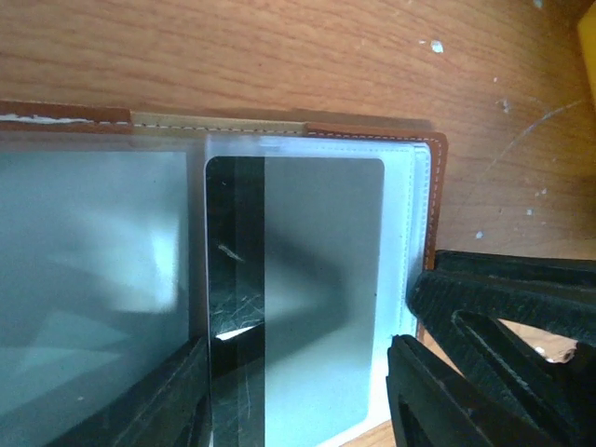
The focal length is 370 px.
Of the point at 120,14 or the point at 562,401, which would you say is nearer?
the point at 120,14

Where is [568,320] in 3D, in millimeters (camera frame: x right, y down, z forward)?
(70, 25, 92)

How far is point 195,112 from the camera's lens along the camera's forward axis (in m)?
0.087

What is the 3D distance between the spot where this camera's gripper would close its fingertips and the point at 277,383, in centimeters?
1.7

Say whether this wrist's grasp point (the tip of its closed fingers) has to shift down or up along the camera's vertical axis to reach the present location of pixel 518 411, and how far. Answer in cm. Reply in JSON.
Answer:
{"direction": "down", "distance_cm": 1.8}

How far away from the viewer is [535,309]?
3.82 inches

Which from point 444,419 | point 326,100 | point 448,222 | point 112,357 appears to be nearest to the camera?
point 444,419

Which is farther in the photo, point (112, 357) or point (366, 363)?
point (366, 363)

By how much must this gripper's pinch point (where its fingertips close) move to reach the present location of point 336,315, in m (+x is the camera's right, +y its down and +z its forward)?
(0.012, -0.007, 0.018)

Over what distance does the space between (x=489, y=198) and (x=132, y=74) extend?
145 mm

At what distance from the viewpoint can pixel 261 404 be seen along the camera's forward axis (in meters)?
0.104

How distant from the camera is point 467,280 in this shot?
0.110 metres

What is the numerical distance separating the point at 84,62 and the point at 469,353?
126 mm

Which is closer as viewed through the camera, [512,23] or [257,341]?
[257,341]

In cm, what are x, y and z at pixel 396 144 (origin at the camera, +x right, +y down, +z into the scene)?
(3.1, -2.5, 11.2)

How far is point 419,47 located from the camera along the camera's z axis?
0.399ft

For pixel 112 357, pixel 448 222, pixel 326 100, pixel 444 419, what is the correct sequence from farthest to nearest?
1. pixel 448 222
2. pixel 326 100
3. pixel 112 357
4. pixel 444 419

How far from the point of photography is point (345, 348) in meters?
0.118

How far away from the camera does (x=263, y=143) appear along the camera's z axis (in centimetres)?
9.1

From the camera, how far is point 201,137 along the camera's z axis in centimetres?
8.5

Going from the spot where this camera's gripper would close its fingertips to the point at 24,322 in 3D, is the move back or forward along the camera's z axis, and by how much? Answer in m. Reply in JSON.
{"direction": "back", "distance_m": 0.021}

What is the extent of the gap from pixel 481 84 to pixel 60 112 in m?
0.143

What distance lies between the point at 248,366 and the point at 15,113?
7.8 cm

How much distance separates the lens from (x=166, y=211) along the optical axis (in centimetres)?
8.4

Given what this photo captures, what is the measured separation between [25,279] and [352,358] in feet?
0.307

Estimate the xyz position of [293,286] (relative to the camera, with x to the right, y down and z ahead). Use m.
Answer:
(0.000, 0.017, 0.102)

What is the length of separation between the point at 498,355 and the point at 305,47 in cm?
11.0
